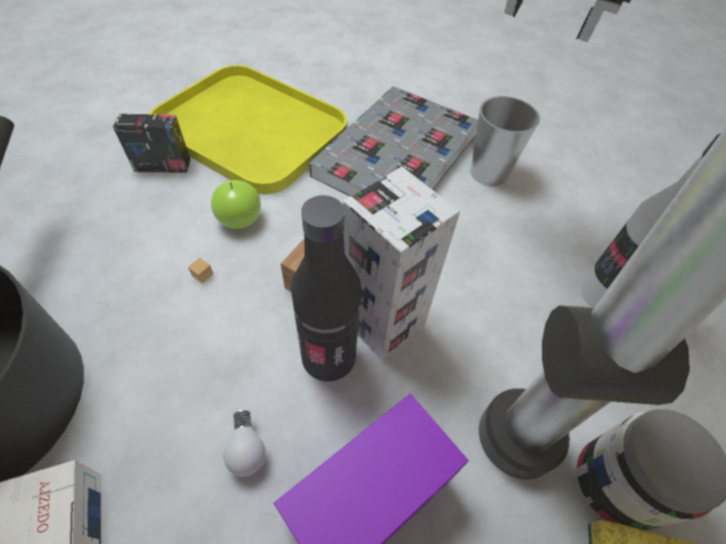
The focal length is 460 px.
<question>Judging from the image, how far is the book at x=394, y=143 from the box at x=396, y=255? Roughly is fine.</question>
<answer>About 37 centimetres.</answer>
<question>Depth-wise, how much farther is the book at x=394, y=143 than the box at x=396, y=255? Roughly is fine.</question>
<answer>About 32 centimetres.</answer>
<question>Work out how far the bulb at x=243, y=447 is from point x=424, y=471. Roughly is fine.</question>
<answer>About 16 centimetres.</answer>
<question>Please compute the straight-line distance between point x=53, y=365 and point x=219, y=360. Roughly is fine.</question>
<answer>About 15 centimetres.</answer>
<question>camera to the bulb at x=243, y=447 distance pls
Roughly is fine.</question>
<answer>About 41 centimetres.</answer>
